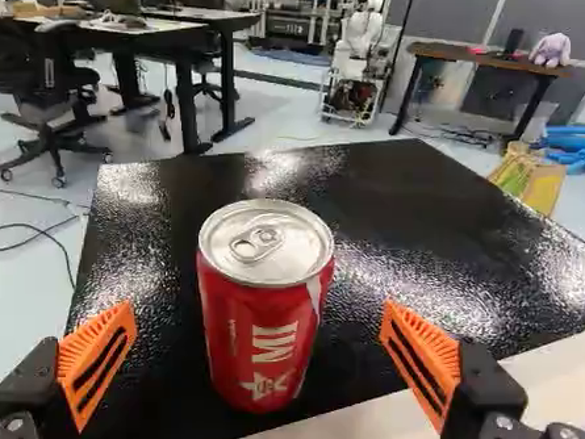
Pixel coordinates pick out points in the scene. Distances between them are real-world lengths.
distance from pixel (x=448, y=99) to pixel (x=274, y=33) is roughly 363 centimetres
The distance between the lens and the red drink can at (x=255, y=343) is 13 centimetres.
The distance from the camera to pixel (x=267, y=112) is 309 centimetres.
The range from the camera to pixel (x=448, y=99) is 315 centimetres.
Of pixel (x=531, y=423) and pixel (x=370, y=88), the one sitting further away is pixel (x=370, y=88).
Depth comparison of pixel (x=274, y=33) and pixel (x=54, y=213): the farther is pixel (x=274, y=33).
In camera coordinates, pixel (x=291, y=126) has a depth of 283 centimetres.
